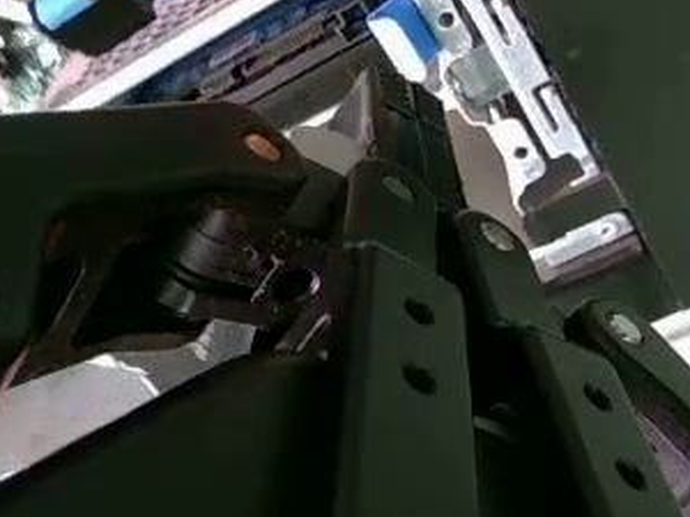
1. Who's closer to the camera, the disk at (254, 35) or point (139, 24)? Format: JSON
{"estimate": "point (139, 24)"}
